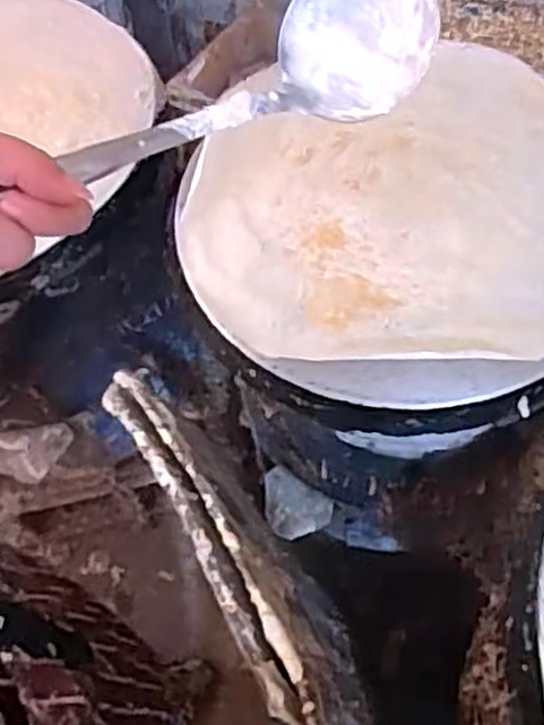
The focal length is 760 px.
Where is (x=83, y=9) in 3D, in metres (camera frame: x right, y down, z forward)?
(-0.203, -0.385, 0.805)

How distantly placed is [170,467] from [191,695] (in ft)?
2.473

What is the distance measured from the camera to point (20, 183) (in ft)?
1.083

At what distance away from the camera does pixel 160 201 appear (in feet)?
2.639

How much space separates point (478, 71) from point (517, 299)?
0.840 ft

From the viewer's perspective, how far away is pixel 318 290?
59.7 cm

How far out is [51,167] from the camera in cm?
32.9

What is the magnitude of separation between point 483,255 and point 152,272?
37.1 cm

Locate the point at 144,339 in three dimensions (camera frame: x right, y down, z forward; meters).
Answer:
(-0.136, -0.035, 0.886)

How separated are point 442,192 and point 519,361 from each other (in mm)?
167

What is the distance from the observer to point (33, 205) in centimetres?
33.1

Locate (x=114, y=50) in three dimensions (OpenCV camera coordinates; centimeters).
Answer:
(-16.2, -32.8, 77.8)

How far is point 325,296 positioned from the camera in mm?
593

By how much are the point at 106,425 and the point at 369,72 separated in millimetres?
641

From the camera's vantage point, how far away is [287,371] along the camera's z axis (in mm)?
576

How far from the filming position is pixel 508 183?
2.067 feet

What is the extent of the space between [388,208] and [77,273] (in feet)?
0.893

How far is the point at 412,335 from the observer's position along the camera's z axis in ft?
1.856
